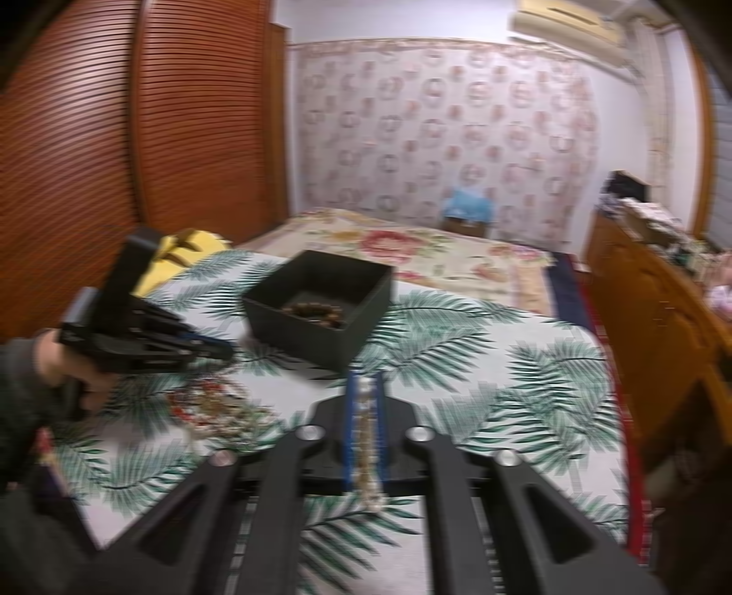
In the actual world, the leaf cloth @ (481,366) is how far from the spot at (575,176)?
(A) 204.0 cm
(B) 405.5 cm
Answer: A
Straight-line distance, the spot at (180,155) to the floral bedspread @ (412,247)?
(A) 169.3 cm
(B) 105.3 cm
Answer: B
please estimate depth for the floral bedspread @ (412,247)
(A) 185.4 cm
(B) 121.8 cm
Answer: B
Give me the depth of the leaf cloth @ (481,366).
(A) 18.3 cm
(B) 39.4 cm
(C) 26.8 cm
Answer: C
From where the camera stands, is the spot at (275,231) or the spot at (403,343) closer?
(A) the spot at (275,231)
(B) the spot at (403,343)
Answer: B
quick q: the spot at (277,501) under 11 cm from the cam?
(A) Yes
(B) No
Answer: A
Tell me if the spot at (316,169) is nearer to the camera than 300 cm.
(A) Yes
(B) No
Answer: A
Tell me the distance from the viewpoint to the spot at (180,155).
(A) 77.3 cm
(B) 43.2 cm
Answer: A
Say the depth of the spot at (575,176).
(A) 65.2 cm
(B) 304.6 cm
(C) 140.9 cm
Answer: C
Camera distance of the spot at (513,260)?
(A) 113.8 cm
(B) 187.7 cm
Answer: A
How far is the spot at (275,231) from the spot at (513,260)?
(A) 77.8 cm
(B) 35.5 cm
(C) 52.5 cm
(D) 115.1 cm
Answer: D
